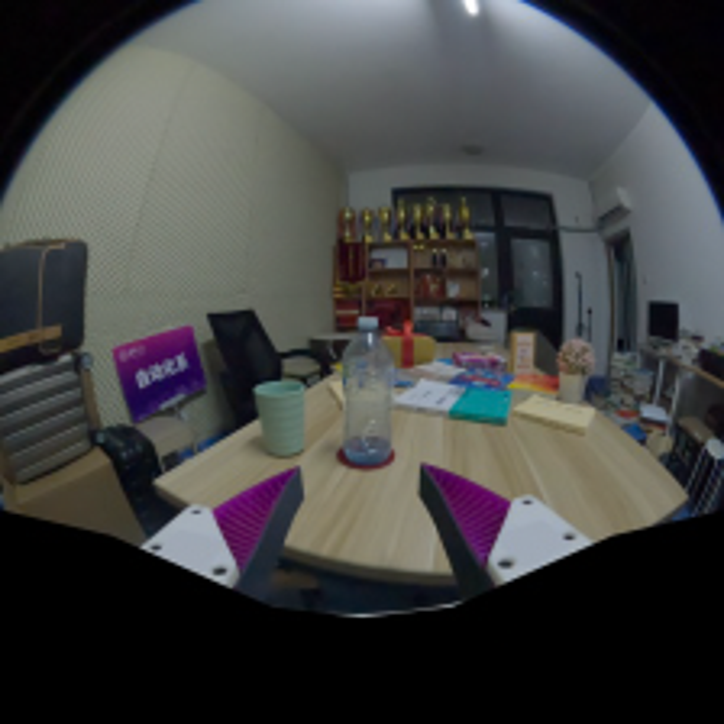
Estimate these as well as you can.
Give the pixel coordinates of a black office chair. Don't guess: give "none" if it isn't shown.
Answer:
x=250, y=344
Say whether the point at x=263, y=564 is located less than 4 centimetres from the camera that shot this. Yes or no?
Answer:
No.
Give the depth of the purple sign relative to the camera. A rough figure will do. Don't use digits. Don't guess: give "none" if it isn't shown.
Answer:
One hundred twenty-eight centimetres.
What's the camera depth reading for the wooden table at x=383, y=512? A rough figure will do. Don't use digits. Don't guess: give "none" if it isn't shown.
Answer:
Thirty centimetres.
Depth to the pale green cup, please. A rough figure will do. Don't use digits. Don't guess: give "none" if it isn't shown.
Answer:
Forty-one centimetres.
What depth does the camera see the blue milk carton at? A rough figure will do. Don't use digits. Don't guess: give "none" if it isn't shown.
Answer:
none
